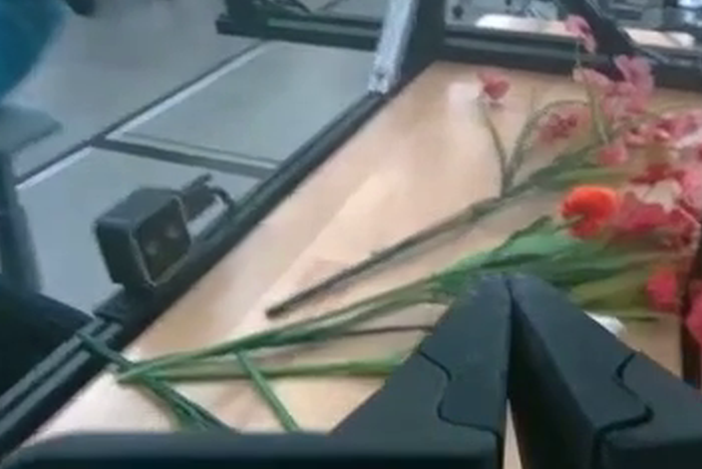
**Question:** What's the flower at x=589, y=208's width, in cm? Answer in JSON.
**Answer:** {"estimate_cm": 3.5}

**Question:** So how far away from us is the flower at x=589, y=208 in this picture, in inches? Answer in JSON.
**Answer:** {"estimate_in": 16.5}

